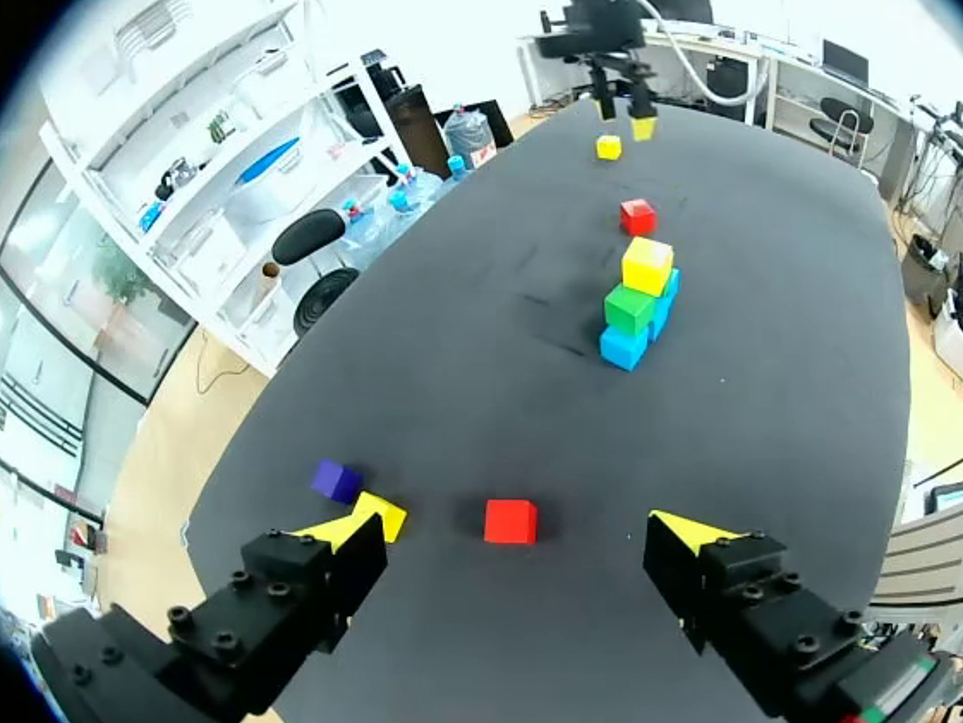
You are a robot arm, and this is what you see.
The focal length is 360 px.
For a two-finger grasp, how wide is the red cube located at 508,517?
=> About 1.3 inches.
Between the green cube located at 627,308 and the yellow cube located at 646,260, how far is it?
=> About 1.6 inches.
